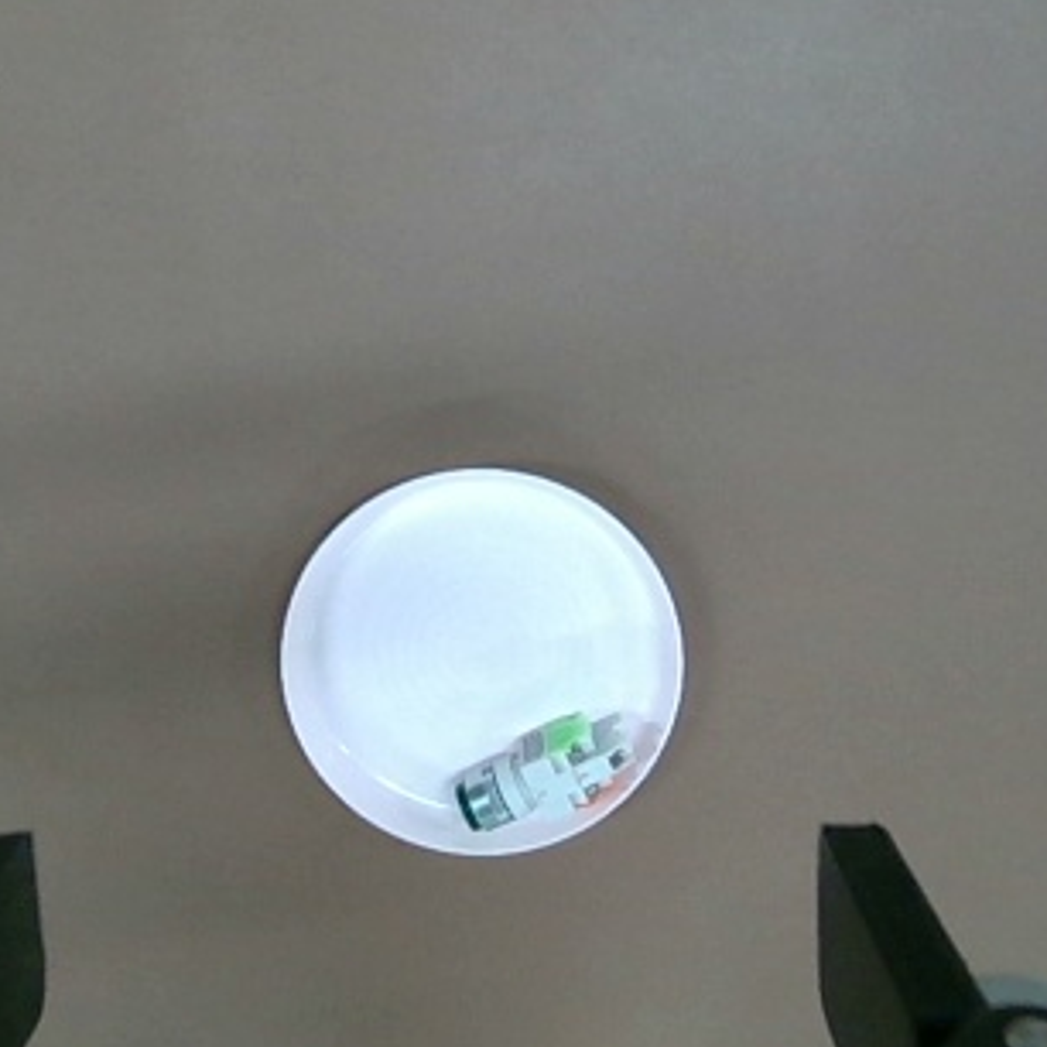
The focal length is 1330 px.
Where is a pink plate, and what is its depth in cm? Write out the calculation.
Position in the image: (446, 590)
Edge pixels: (282, 663), (682, 663)
Apparent size = 682 - 282 = 400 px
Actual size ≈ 18.4 cm
Distance from the camera = focal length * actual size / apparent size = 1330 * 18.4 / 400 = 61.2 cm
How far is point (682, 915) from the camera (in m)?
0.637
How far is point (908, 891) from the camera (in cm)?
13.1
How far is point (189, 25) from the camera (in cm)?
58.8
